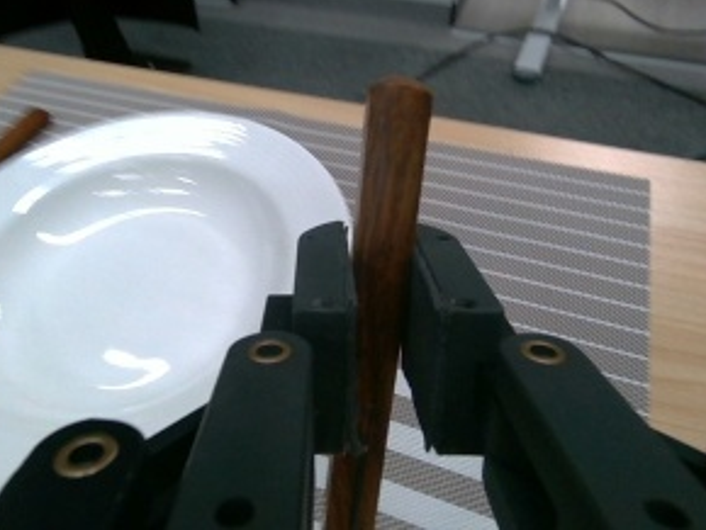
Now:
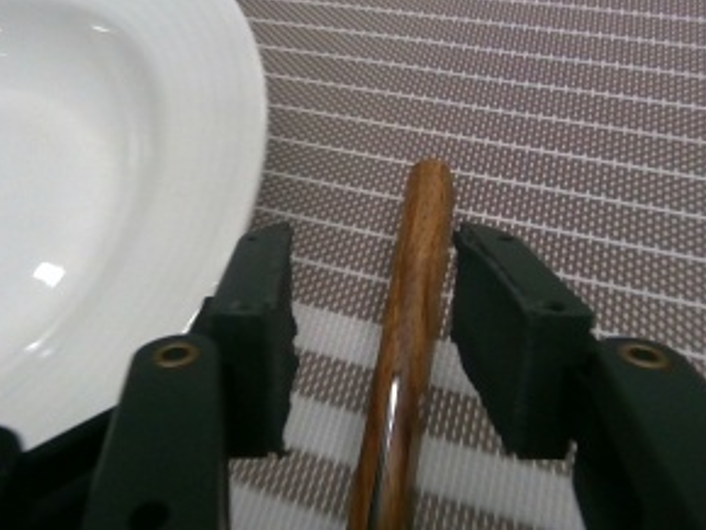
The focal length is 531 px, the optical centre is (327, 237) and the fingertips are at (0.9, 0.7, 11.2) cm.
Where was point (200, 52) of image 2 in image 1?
[311, 204]
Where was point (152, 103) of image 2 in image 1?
[281, 234]
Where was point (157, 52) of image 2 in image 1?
[285, 204]
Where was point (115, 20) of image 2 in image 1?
[257, 182]
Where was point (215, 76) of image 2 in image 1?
[320, 219]
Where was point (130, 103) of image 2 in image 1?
[264, 232]
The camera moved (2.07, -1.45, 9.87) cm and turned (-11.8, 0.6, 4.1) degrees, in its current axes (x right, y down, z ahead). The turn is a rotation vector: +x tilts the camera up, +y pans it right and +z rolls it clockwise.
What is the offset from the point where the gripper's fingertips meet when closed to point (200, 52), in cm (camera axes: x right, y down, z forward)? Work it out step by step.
In image 1: (311, 204)
Lens distortion: small
Corrected for the turn = (311, 204) rotated by (11.8, -0.6, -4.1) degrees = (298, 93)
Shift in x = 298 - 200 = 98 px
Pixels from centre = 298 - 327 = -29 px
Depth = (focal length * move right - pixels from centre * move ahead) / shift = (531 * 2.07 - (-29) * 9.87) / 98 = (1099.17 - (-286.23)) / 98 = 1385.4 / 98 = 14.1 cm
Right of the camera = (x - centre x) * depth / focal length = (200 - 327) * 14.1 / 531 = -3.4 cm
Down from the camera = (y - centre y) * depth / focal length = (52 - 237) * 14.1 / 531 = -4.9 cm
Offset = (right, down, depth) - fingertips = (-3.4, -4.9, 14.1) - (0.9, 0.7, 11.2) = (-4.3, -5.6, 2.9) cm
Between the fingers? no
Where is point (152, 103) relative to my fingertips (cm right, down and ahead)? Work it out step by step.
In image 1: (281, 234)
Lens distortion: small
Corrected for the turn = (281, 234) rotated by (11.8, -0.6, -4.1) degrees = (270, 127)
Shift in x = 270 - 152 = 118 px
Pixels from centre = 270 - 327 = -57 px
Depth = (focal length * move right - pixels from centre * move ahead) / shift = (531 * 2.07 - (-57) * 9.87) / 118 = (1099.17 - (-562.59)) / 118 = 1661.76 / 118 = 14.1 cm
Right of the camera = (x - centre x) * depth / focal length = (152 - 327) * 14.1 / 531 = -4.6 cm
Down from the camera = (y - centre y) * depth / focal length = (103 - 237) * 14.1 / 531 = -3.6 cm
Offset = (right, down, depth) - fingertips = (-4.6, -3.6, 14.1) - (0.9, 0.7, 11.2) = (-5.5, -4.3, 2.9) cm
Between the fingers? no
